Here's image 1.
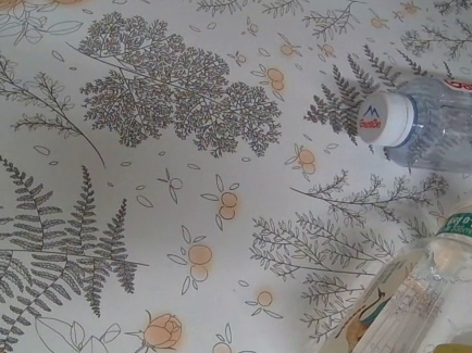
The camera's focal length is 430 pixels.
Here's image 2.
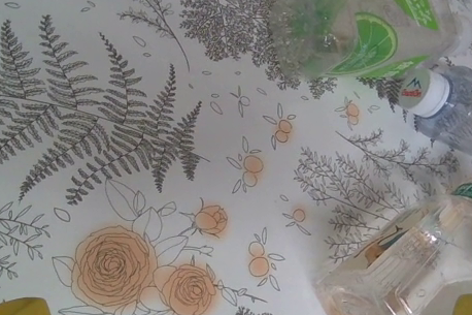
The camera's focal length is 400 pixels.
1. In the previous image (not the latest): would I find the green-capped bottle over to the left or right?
right
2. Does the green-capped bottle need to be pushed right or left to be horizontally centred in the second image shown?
left
